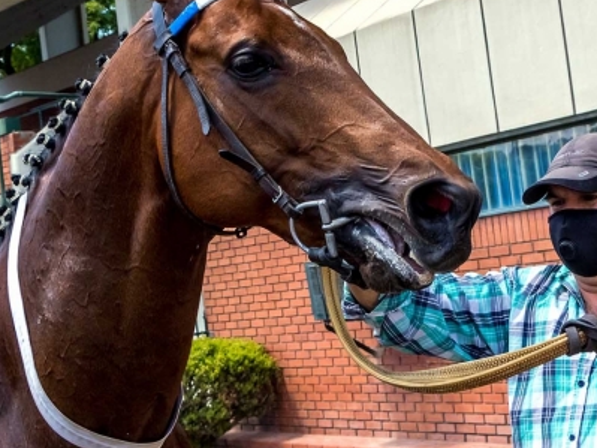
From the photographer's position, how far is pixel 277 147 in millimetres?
2284

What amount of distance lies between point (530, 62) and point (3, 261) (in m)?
5.41

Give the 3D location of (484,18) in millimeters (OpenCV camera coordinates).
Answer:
(1362, -1505, 7712)

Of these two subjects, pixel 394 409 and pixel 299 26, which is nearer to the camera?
pixel 299 26

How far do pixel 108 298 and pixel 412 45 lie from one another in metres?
6.21

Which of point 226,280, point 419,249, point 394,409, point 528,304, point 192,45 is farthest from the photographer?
point 226,280

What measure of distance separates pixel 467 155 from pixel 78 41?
15.2m

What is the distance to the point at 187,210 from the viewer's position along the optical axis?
94.5 inches

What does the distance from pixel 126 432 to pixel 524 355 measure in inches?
37.5

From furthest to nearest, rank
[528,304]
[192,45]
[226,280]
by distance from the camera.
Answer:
[226,280], [528,304], [192,45]

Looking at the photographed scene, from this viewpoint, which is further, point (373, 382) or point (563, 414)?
point (373, 382)

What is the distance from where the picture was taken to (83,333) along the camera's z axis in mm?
2462

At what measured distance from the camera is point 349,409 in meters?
9.06

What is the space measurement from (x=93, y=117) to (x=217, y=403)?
22.6 feet

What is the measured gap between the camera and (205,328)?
1075cm

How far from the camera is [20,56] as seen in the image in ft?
98.7

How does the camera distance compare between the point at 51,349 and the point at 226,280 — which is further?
the point at 226,280

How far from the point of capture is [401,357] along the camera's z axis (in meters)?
8.51

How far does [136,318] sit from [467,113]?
5851mm

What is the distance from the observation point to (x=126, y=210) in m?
2.47

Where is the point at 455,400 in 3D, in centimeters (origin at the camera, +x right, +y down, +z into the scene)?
(122, 138, 818)

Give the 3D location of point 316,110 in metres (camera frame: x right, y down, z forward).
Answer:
(0.04, -0.24, 2.25)

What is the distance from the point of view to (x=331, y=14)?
967cm
